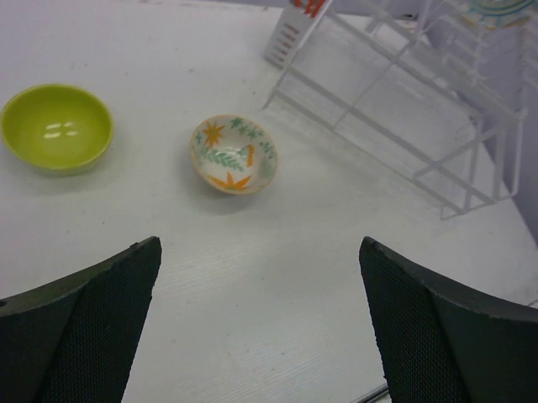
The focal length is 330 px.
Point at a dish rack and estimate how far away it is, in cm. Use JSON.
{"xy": [417, 98], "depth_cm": 72.1}
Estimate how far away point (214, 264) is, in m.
0.430
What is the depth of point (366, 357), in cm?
46.0
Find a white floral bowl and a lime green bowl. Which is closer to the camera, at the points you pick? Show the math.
White floral bowl: pixel (234, 155), depth ~ 49.1 cm
Lime green bowl: pixel (56, 126), depth ~ 39.8 cm
Compare the depths: 39.8 < 49.1
Closer: lime green bowl
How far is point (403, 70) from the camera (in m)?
0.736
